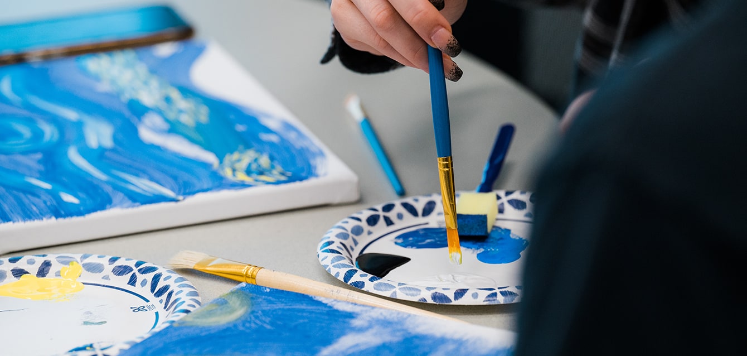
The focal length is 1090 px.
Prompt: Any idea how far the paintbrush handle at (334, 292) is from the wooden handle paintbrush at (285, 282) in millimetres?
Response: From the paintbrush handle at (334, 292) to the wooden handle paintbrush at (285, 282) it is 36 millimetres.

Prompt: For a 20 millimetres opening, is the blue paintbrush at (444, 150) narrow enough? Yes or no?
Response: yes

Prompt: narrower than 14 millimetres, the foam sponge brush at (485, 195)? Yes or no?
Response: no

Prompt: For this image, determine the depth of the wooden handle paintbrush at (285, 282). Give it in millimetres.
Response: From where the picture was taken, the wooden handle paintbrush at (285, 282) is about 725 millimetres away.

Prompt: Can you tell how far the foam sponge brush at (485, 195) is from the camera in millimetres?
Response: Measured from the camera, the foam sponge brush at (485, 195) is 833 millimetres away.

